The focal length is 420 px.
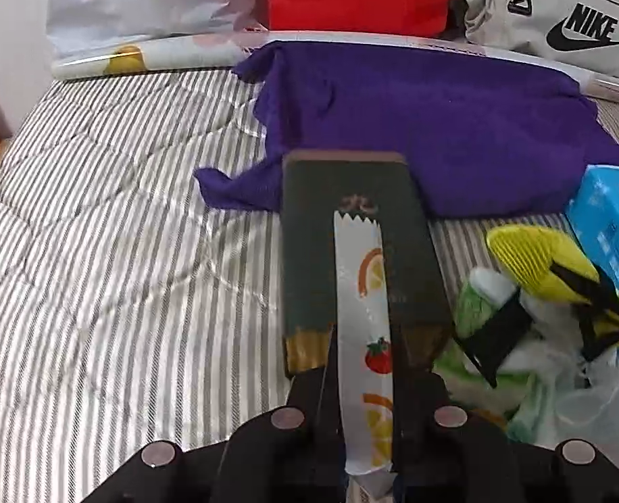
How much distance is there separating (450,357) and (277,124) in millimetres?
204

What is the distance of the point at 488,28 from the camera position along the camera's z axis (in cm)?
44.3

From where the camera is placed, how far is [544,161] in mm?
328

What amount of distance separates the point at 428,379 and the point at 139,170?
304 millimetres

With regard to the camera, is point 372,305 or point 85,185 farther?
point 85,185

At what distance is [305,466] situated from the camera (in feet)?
0.233

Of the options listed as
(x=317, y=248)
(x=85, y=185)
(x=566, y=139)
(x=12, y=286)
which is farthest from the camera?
(x=566, y=139)

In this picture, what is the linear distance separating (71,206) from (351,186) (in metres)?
0.228

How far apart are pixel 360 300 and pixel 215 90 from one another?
0.338 metres

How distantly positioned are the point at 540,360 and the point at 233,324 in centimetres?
17.5

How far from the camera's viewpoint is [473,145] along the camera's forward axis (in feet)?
1.138

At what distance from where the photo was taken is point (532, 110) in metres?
0.383

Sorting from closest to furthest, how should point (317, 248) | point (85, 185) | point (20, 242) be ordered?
1. point (317, 248)
2. point (20, 242)
3. point (85, 185)

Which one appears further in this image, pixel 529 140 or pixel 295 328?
pixel 529 140

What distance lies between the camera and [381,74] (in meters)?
0.396

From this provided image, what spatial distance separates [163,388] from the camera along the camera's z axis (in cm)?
21.6

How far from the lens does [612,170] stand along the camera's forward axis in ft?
0.844

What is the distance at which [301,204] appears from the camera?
217mm

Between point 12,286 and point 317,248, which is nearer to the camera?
point 317,248

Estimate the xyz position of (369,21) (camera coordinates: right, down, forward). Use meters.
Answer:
(0.067, -0.282, 0.450)

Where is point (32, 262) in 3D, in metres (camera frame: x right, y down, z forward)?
(-0.210, 0.011, 0.262)

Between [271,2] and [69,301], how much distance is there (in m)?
0.395

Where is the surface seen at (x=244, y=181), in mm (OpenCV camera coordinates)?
(-42, -45, 265)
